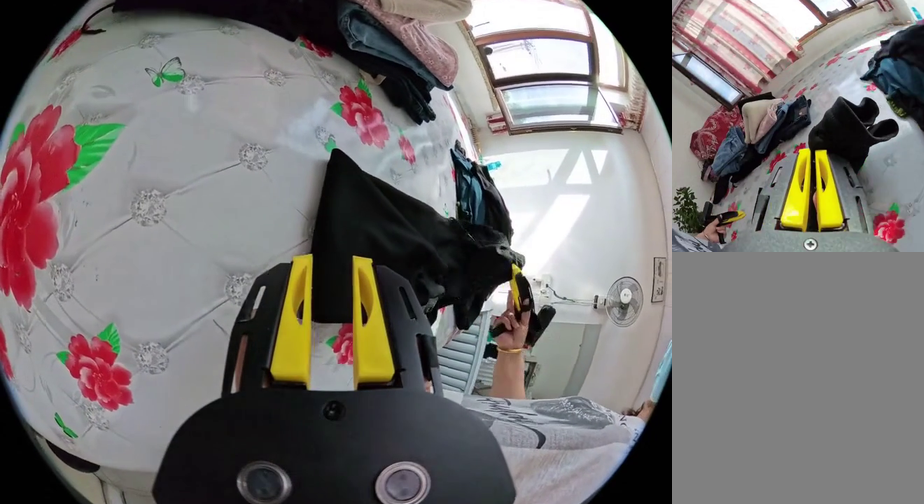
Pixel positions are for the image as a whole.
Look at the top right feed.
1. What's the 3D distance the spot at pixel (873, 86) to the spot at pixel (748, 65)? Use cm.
~198.4 centimeters.
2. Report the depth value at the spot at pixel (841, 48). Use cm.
~160.1 centimeters.
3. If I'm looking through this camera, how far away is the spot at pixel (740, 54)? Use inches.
~67.6 inches.
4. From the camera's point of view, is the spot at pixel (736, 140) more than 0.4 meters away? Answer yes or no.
Yes.
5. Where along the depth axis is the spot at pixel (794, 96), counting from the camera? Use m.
~1.453 meters.
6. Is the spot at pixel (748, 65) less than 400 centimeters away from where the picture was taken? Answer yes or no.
Yes.
